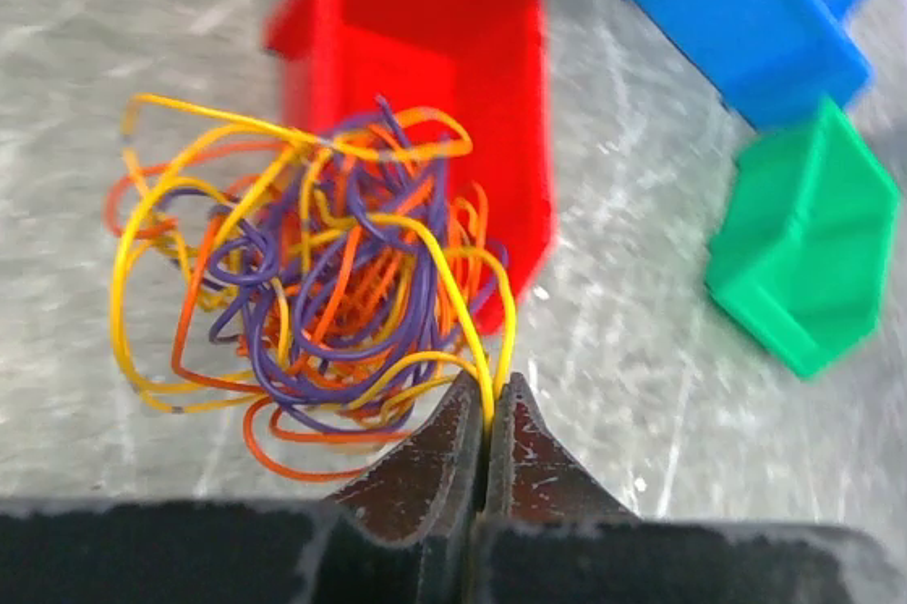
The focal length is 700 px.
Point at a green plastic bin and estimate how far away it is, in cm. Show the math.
Position in the image: (839, 208)
Opposite edges: (740, 154), (871, 332)
Span in pixels = sqrt((871 - 740)^2 + (332 - 154)^2) = 221 px
True span: about 17.3 cm
Depth = focal length * true span / span in pixels = 700 * 17.3 / 221 = 54.8 cm
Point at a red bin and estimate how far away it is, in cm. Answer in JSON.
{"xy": [405, 21], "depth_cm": 37.2}
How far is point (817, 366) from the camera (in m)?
0.53
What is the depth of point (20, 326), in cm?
26.9
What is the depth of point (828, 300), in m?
0.56
